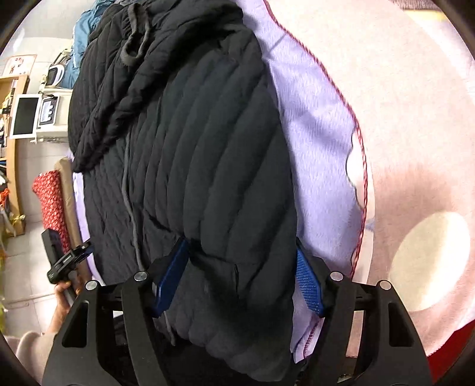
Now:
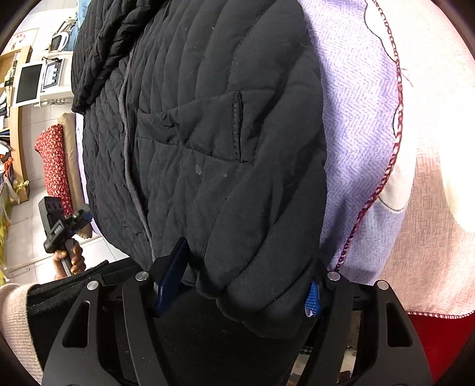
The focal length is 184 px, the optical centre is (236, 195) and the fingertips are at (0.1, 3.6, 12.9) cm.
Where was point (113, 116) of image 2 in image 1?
[117, 204]
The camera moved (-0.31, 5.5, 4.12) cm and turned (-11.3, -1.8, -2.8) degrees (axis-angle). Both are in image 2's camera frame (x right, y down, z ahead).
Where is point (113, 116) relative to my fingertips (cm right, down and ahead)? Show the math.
Match in image 1: (117, 204)
Lens distortion: too large to triangulate
Depth ≈ 19.3 cm
Right of the camera ≈ -16.9 cm
Down from the camera ≈ -10.8 cm
Offset = (right, down, depth) - fingertips = (-16.9, -10.8, 19.3) - (0.1, 3.6, 12.9) = (-17.0, -14.4, 6.4) cm
Between the fingers? no
